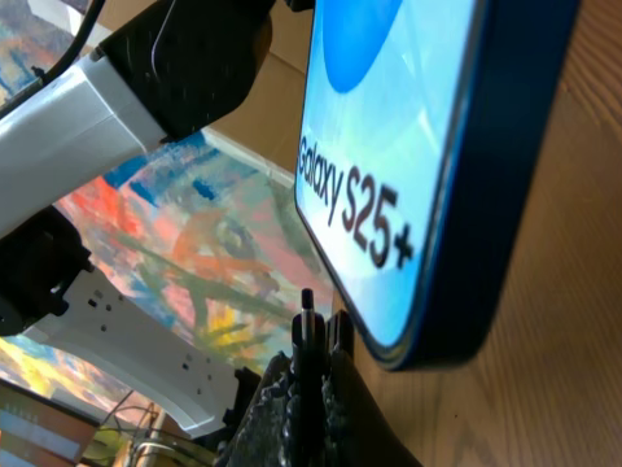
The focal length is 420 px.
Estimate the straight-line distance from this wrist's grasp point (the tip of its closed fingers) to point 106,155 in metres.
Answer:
0.185

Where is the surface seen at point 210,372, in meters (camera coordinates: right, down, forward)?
(-0.102, 0.141, 0.423)

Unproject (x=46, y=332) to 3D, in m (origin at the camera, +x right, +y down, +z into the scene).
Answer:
(-0.205, 0.077, 0.317)

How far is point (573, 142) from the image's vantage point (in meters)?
0.406

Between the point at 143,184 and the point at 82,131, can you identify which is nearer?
the point at 82,131

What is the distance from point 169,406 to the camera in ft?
1.277

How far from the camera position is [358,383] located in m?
0.078

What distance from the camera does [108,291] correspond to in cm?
37.4

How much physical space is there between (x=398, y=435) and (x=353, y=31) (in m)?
0.437

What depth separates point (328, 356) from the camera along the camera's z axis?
3.54 inches

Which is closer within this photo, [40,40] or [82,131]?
[82,131]

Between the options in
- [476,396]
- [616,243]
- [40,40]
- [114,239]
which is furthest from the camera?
[114,239]

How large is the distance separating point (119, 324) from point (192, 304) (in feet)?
3.018

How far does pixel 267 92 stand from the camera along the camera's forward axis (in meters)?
0.815

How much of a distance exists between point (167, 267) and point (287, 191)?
1.464 ft

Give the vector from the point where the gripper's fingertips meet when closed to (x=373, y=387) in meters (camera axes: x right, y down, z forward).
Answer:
(0.077, 0.148, 0.407)

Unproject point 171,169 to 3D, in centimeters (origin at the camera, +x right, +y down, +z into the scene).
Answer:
(-32.7, -15.0, 97.5)

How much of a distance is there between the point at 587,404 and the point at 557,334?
0.184ft

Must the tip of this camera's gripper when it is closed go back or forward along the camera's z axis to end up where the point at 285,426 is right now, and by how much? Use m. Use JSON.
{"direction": "back", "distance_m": 0.027}

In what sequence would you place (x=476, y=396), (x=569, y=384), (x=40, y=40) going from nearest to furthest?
(x=569, y=384) → (x=476, y=396) → (x=40, y=40)

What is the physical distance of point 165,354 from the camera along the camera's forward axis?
394 mm

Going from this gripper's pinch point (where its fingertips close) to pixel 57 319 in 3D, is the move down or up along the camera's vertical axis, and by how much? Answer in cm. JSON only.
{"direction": "down", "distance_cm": 3.4}

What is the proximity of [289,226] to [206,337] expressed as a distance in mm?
557

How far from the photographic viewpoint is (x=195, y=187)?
99.6cm

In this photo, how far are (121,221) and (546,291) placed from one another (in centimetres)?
101.1

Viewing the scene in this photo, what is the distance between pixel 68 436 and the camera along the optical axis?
1.570m
